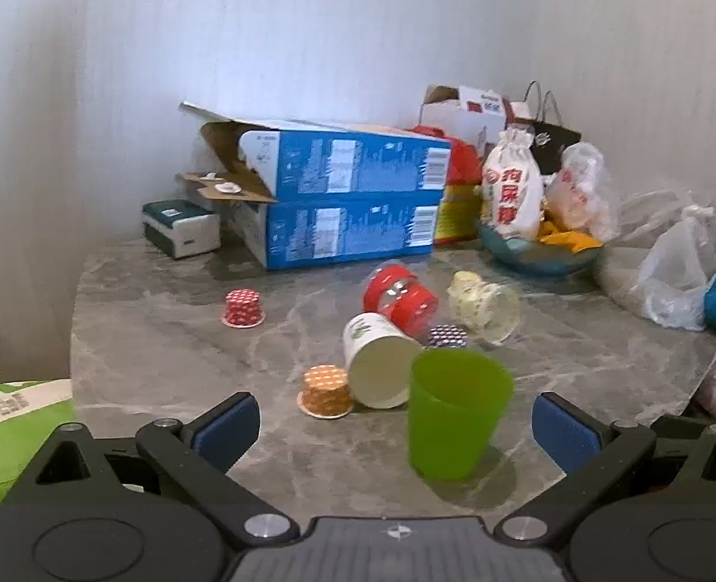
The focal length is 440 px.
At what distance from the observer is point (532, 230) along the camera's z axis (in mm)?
687

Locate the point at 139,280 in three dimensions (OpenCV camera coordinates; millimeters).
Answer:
(-317, -15, 575)

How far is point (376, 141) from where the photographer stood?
63.0 cm

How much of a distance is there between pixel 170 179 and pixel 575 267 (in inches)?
29.15

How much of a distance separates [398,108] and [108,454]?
987 mm

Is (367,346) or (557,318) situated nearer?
(367,346)

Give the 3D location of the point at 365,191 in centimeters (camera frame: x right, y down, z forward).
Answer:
(1.0, -15.2, 66.1)

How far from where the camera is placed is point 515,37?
3.388ft

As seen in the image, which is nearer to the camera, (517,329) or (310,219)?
(517,329)

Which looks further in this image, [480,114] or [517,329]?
[480,114]

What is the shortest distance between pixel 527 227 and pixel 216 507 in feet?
2.30

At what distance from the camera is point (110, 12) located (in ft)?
1.78

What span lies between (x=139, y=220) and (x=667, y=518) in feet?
2.76

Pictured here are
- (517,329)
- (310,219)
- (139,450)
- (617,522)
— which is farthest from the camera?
(310,219)

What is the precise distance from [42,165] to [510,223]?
0.81 m

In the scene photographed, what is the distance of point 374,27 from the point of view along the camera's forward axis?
82.2cm

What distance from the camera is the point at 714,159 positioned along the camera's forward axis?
28.29 inches

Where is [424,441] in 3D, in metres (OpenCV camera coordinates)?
(0.046, 0.107, 0.295)

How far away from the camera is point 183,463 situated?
0.08 metres

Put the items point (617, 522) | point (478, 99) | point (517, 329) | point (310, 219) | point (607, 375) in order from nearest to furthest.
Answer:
point (617, 522)
point (607, 375)
point (517, 329)
point (310, 219)
point (478, 99)

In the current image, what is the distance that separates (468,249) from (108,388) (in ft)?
2.19

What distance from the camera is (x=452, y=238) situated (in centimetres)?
83.8

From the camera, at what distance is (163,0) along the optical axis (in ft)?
1.92
